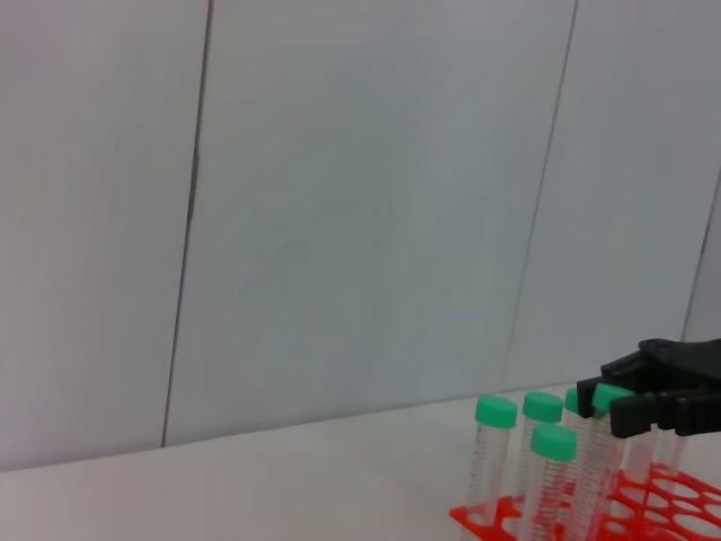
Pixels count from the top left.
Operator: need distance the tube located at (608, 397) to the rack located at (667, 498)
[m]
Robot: 0.116 meters.
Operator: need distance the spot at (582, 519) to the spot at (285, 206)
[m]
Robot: 0.300 meters.
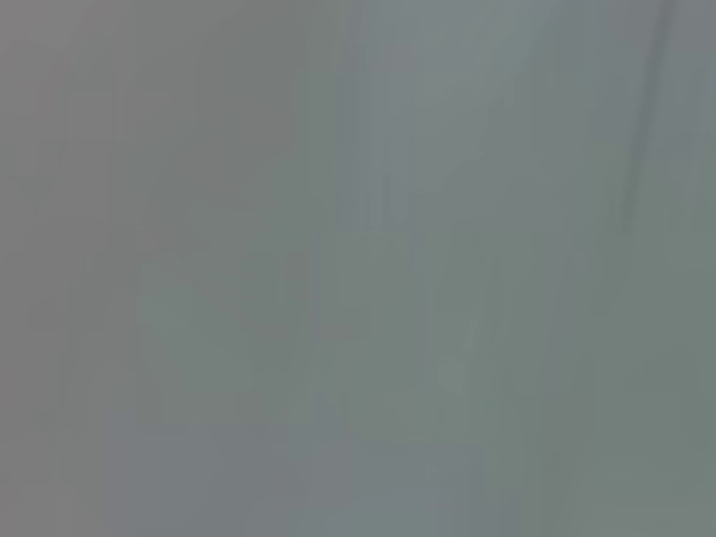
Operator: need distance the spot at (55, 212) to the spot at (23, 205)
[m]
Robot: 0.012 meters.
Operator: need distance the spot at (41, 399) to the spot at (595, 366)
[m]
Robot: 0.300 meters.
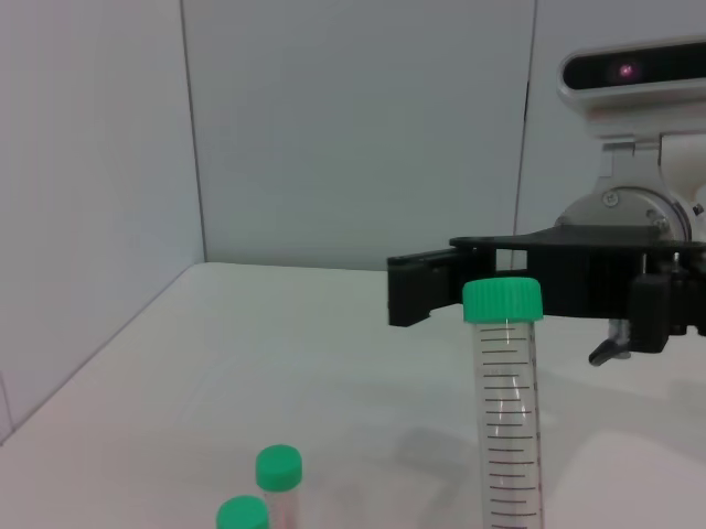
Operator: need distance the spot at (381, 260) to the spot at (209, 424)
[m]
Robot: 0.342 meters.
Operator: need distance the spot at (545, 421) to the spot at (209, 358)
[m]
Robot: 0.291 meters.
